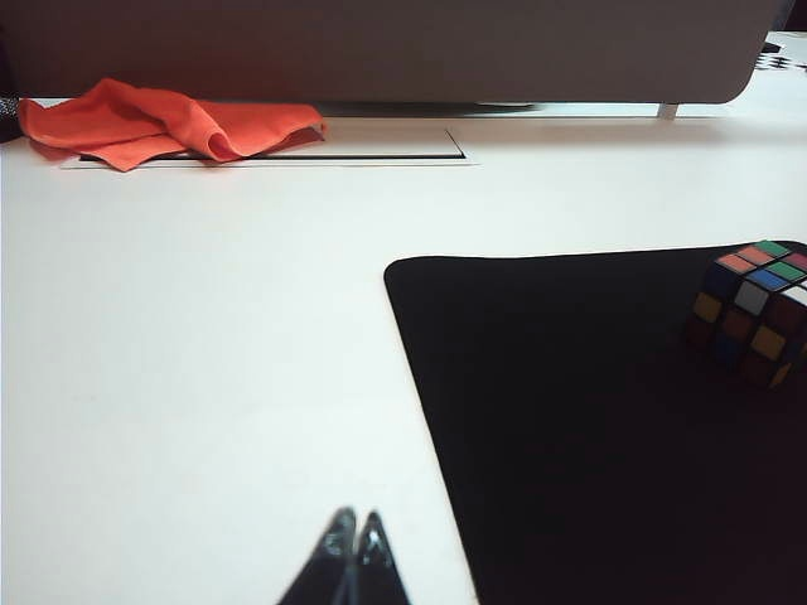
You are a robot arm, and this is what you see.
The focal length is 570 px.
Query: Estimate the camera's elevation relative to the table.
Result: 8.6 inches.
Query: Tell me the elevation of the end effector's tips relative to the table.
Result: 5.2 inches.
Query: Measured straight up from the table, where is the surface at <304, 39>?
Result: 3.5 inches.
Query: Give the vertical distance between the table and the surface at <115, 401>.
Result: 0.0 inches.
